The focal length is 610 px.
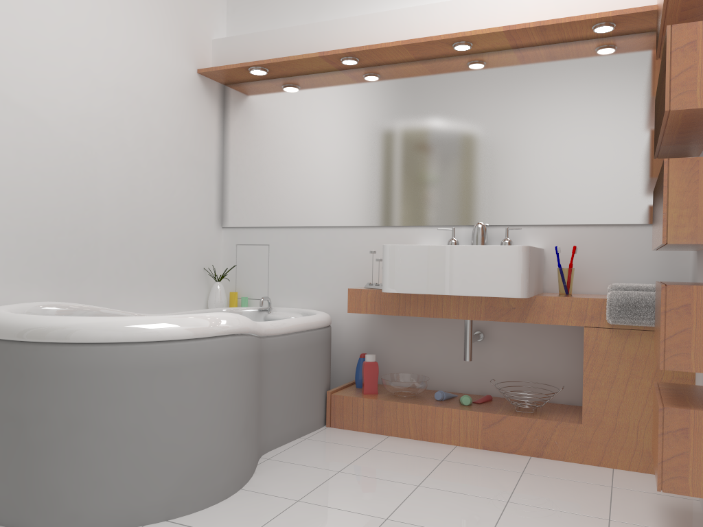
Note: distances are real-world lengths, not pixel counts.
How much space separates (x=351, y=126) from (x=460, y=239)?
2.95 feet

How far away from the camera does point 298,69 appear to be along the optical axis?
3.45 meters

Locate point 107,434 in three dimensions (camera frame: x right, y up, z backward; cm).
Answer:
(-75, -52, -187)

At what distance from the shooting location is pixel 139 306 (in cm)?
317

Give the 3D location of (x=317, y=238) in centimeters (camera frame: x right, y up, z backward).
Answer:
(-20, 15, -352)

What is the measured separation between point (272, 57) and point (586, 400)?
8.07ft

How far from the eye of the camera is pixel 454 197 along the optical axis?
318cm

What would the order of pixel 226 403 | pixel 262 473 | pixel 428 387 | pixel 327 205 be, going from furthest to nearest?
1. pixel 327 205
2. pixel 428 387
3. pixel 262 473
4. pixel 226 403

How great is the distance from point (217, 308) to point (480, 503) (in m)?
1.84

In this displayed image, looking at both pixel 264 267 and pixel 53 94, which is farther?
pixel 264 267

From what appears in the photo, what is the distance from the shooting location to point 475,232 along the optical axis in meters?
3.03

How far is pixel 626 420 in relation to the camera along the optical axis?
2.52 m

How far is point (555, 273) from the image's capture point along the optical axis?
2979 millimetres

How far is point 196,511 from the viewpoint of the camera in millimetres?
2028

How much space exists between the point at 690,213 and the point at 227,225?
2.69 m

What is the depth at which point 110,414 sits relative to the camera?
73.8 inches

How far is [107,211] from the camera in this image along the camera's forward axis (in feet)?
9.71

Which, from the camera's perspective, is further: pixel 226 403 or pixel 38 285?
pixel 38 285

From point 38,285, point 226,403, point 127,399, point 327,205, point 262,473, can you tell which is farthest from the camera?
point 327,205

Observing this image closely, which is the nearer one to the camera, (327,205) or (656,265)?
(656,265)

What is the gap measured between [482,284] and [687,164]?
1013 millimetres

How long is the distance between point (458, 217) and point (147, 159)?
166 centimetres

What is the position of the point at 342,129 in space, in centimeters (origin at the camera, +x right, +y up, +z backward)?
(-5, 76, -345)
